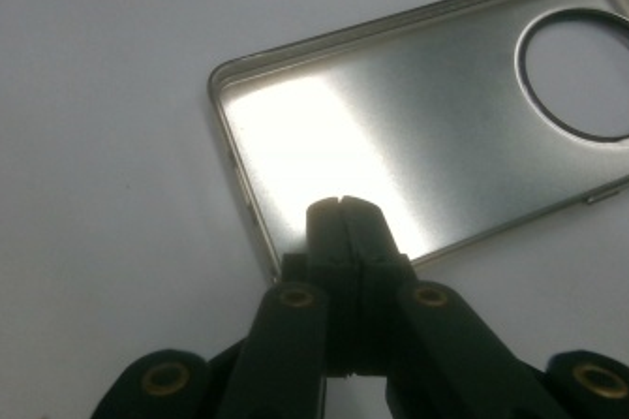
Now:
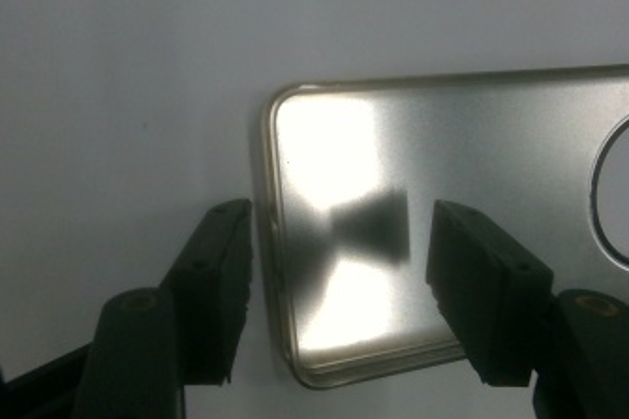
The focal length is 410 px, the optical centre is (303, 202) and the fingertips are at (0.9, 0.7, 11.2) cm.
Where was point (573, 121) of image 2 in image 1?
[480, 43]
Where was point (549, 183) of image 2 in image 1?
[482, 92]
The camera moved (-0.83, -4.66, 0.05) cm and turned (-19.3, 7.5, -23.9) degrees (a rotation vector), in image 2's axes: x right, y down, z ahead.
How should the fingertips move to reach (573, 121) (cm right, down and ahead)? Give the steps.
Same point in image 1: (480, 43)
Lens distortion: small
Without the rotation = (480, 43) rotated by (19.3, -7.5, 23.9) degrees = (528, -33)
Disparity in y = -33 - 121 = -154 px
Pixels from centre = -33 - 202 = -235 px
Depth = (focal length · move down - pixels from centre · move ahead) / disparity = (410 · (-4.66) - (-235) · 0.05) / (-154) = (-1910.6 - (-11.75)) / (-154) = -1898.85 / (-154) = 12.3 cm
Right of the camera = (x - centre x) · depth / focal length = (573 - 303) · 12.3 / 410 = 8.1 cm
Down from the camera = (y - centre y) · depth / focal length = (121 - 202) · 12.3 / 410 = -2.4 cm
Offset = (right, down, depth) - fingertips = (8.1, -2.4, 12.3) - (0.9, 0.7, 11.2) = (7.2, -3.1, 1.1) cm
Between the fingers? no
